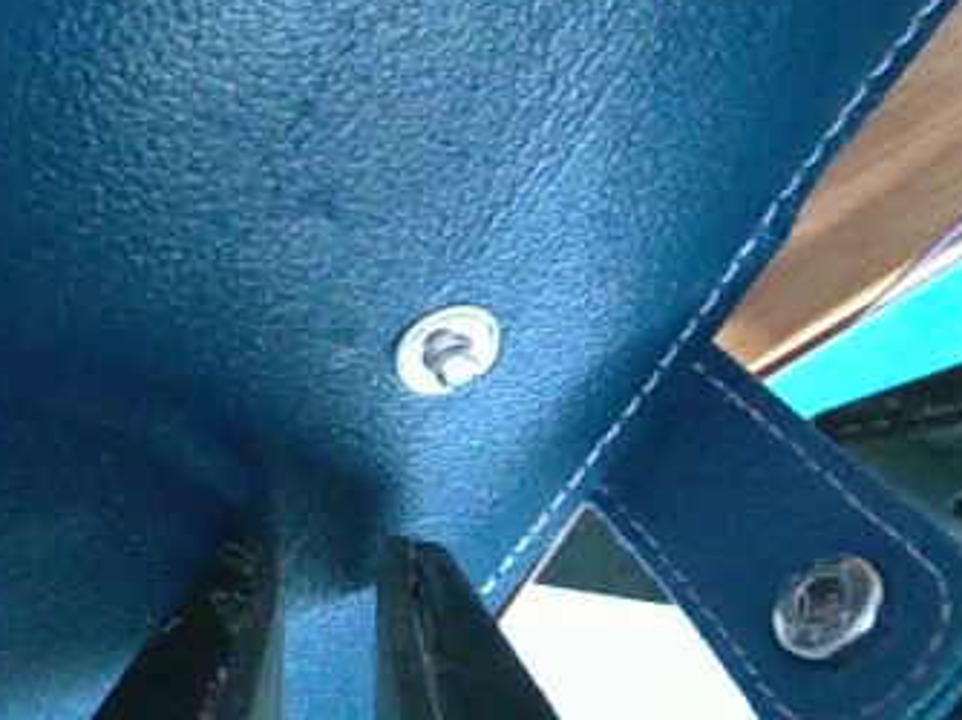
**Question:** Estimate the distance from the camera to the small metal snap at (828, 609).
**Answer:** About 8.3 cm.

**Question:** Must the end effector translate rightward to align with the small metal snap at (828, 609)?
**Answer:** Yes

